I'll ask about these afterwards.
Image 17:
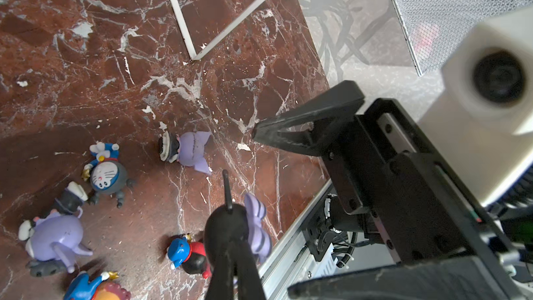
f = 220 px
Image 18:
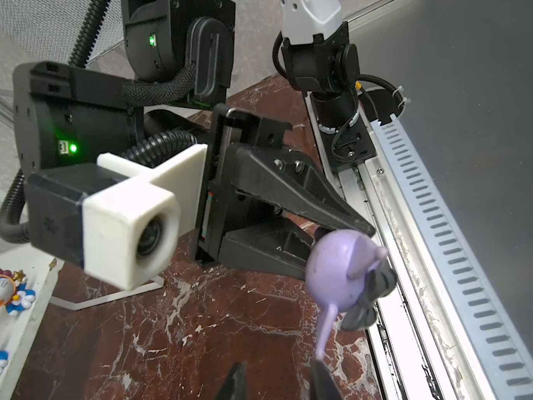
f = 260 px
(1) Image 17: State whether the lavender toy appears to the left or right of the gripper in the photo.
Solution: left
